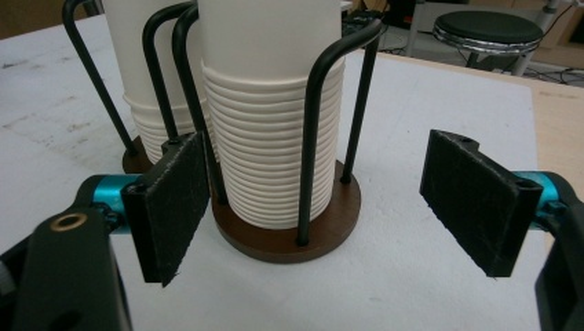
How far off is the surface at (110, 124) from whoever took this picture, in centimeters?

The surface at (110, 124) sits about 30.8 centimeters away.

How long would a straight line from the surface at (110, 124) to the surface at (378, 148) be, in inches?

Roughly 10.6 inches.

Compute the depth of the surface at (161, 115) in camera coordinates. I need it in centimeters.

18.8 centimeters.

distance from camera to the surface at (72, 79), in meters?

The depth is 0.396 meters.

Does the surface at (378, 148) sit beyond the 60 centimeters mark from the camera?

no

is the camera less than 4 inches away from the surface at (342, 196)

no

